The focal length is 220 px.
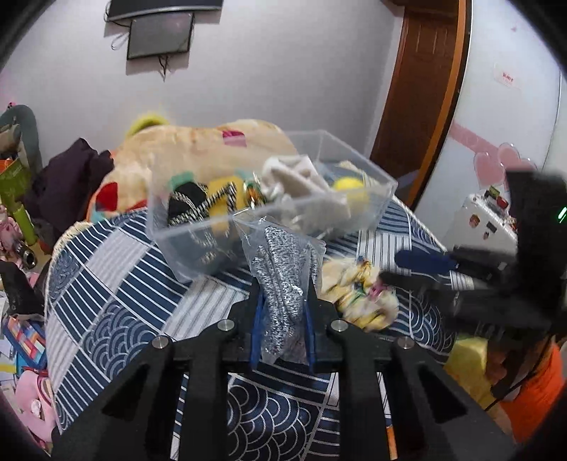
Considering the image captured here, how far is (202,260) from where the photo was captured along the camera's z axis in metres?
0.180

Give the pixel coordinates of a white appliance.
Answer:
(486, 216)

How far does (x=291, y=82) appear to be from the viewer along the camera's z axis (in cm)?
136.6

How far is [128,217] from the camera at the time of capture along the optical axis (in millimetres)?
246

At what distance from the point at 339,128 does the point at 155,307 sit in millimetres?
2079

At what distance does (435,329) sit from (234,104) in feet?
5.152

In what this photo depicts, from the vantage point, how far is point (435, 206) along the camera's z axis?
1.122m

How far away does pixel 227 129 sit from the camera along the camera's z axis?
0.707 meters

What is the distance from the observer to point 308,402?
12.5 cm

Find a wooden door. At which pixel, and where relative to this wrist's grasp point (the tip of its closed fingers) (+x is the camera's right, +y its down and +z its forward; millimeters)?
(422, 89), offset (1249, -1296, 1233)

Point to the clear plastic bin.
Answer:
(198, 234)

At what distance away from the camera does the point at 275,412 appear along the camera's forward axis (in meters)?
0.119

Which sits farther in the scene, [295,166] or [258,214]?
[295,166]

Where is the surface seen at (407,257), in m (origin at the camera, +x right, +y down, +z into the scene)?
(0.104, 0.024, 0.161)

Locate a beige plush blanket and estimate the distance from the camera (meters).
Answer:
(198, 149), 0.257 meters

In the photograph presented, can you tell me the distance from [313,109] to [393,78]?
99.4 centimetres

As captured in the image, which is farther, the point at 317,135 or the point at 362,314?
the point at 317,135

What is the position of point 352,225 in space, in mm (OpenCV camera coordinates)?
(80, -4, 246)

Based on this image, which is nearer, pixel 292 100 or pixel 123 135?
pixel 123 135

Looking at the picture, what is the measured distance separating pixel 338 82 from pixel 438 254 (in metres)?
1.907

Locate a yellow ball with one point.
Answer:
(349,184)

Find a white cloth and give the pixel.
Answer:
[301,177]

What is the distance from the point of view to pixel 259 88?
1.301m
